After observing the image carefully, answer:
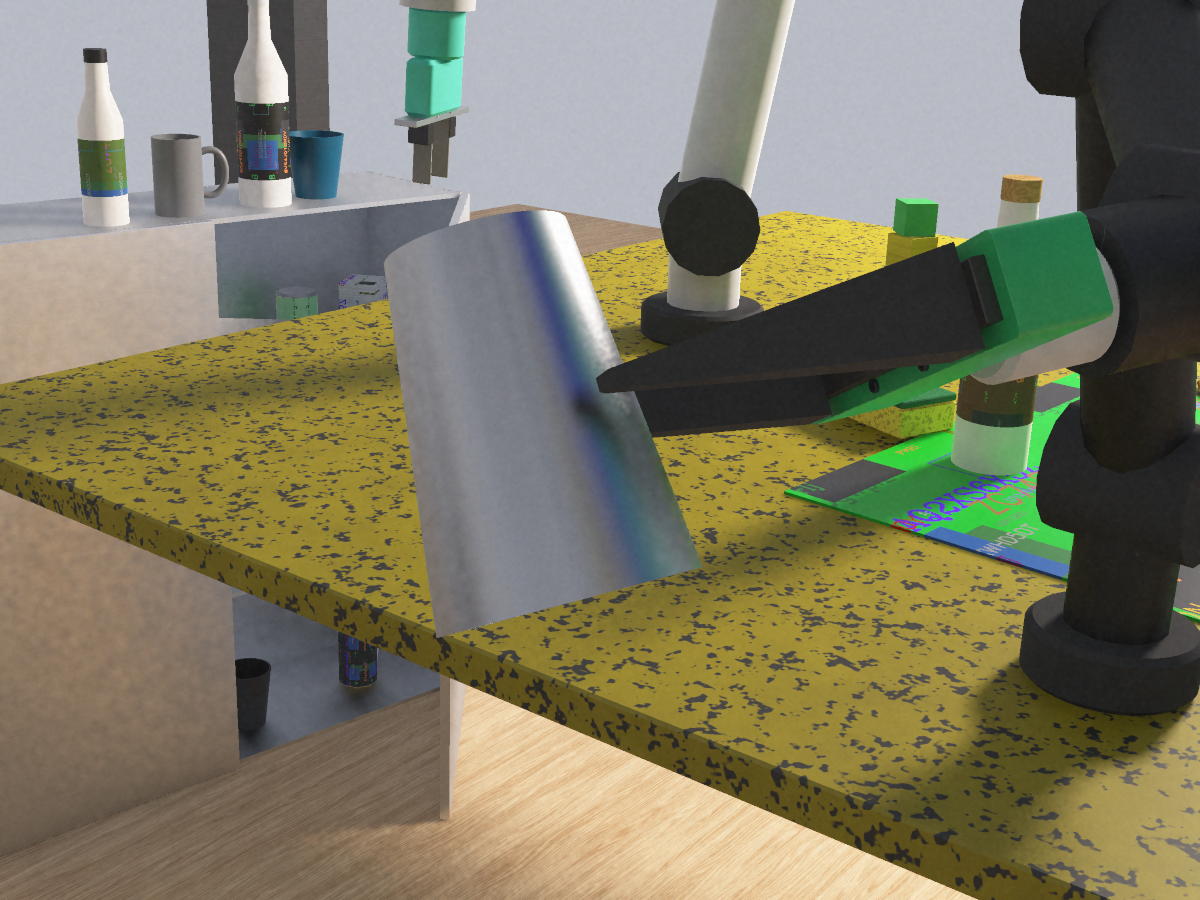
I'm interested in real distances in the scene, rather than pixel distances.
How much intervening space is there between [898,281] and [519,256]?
0.364 ft

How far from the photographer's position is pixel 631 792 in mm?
2402

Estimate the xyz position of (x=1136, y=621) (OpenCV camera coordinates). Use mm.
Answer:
(297, 95, 856)

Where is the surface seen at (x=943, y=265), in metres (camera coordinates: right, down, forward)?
(0.101, -0.054, 0.456)

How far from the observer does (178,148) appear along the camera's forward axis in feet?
7.009

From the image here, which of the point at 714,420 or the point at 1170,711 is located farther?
the point at 1170,711

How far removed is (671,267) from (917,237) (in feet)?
0.868

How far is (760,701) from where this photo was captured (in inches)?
33.72

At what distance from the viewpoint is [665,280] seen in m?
1.879

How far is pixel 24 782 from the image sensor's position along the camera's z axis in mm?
2175

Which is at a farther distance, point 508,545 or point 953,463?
point 953,463

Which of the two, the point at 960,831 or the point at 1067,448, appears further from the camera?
the point at 1067,448

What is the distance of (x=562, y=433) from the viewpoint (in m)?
0.437

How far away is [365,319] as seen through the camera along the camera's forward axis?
1.646 m

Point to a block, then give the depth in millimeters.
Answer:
(915, 217), 1622 millimeters

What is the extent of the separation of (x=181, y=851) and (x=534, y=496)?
195.3 centimetres

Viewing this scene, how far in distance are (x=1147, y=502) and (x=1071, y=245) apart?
0.401 meters

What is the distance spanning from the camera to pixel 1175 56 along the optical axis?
630mm
